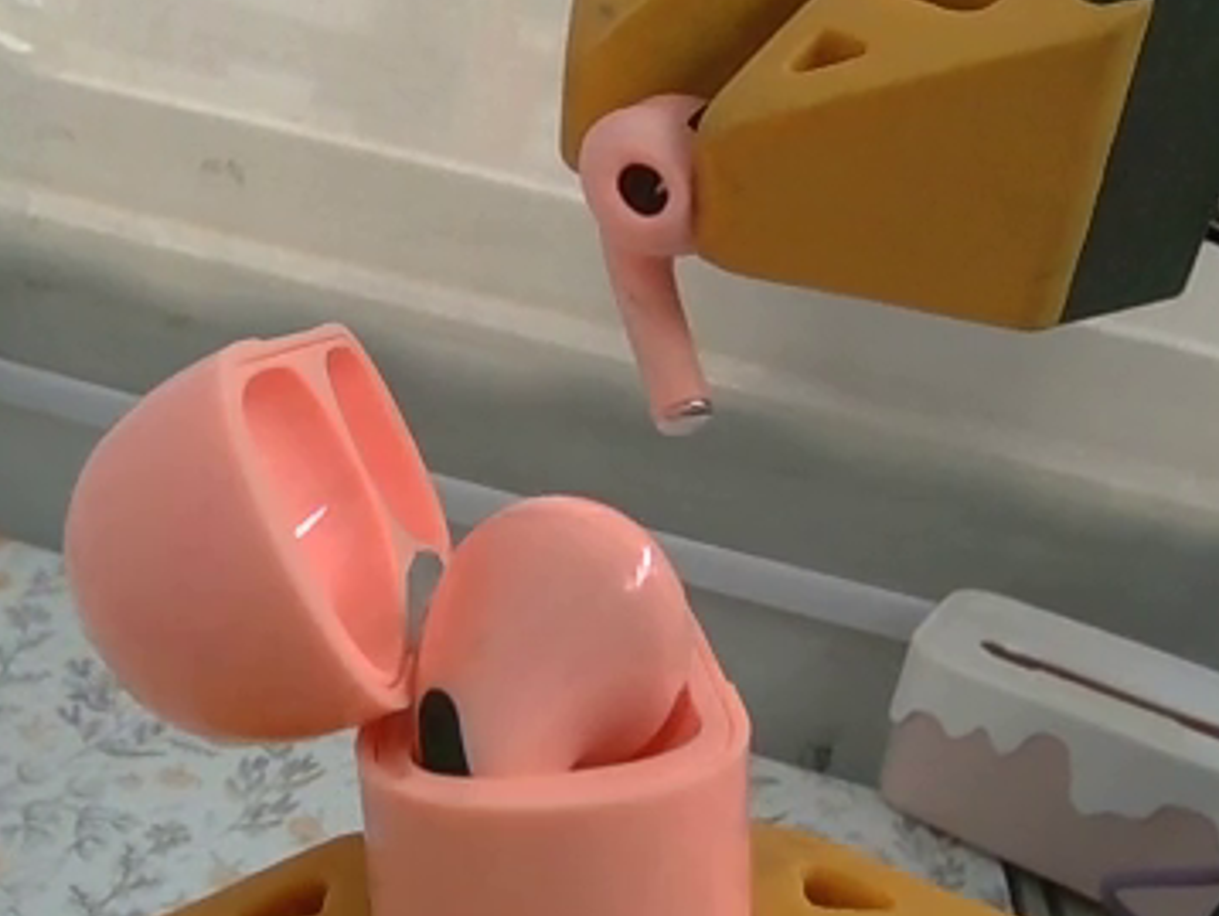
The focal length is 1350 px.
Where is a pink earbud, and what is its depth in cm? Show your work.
Position in the image: (560, 645)
Endpoints: (423, 636), (696, 636)
Apparent span = 696 - 423 = 273 px
True span: about 1.5 cm
Distance = focal length * true span / apparent span = 1350 * 1.5 / 273 = 7.4 cm
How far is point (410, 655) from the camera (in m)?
0.074
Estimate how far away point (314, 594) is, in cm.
6.7
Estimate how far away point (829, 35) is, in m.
0.117
